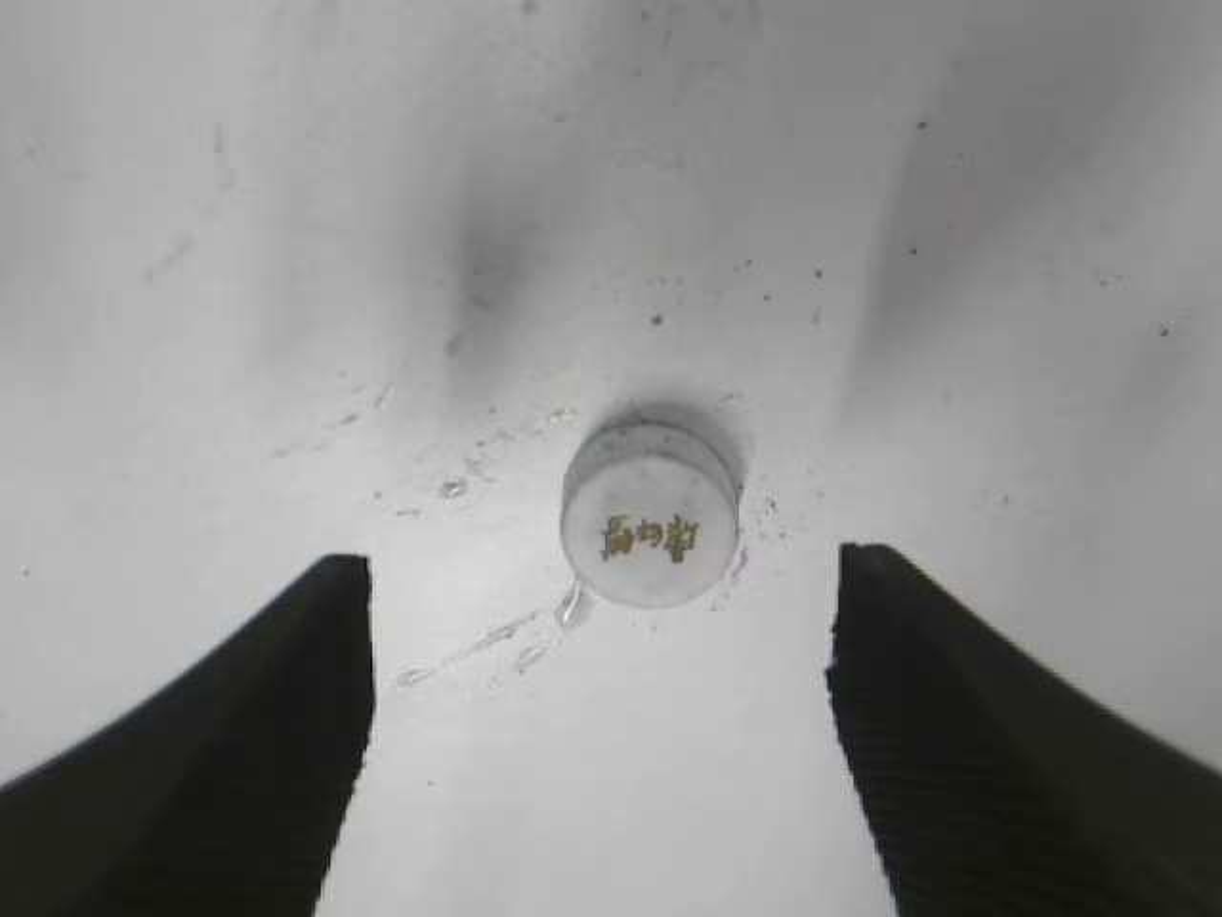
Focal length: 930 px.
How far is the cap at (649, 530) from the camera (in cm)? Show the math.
True size ≈ 3.2 cm
Opposite edges: (649, 411), (649, 608)
Size in pixels = 608 - 411 = 197 px
Distance = focal length · true size / size in pixels = 930 · 3.2 / 197 = 15.1 cm
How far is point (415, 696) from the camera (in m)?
0.18
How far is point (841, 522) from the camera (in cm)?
15.9
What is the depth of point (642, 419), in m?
0.15
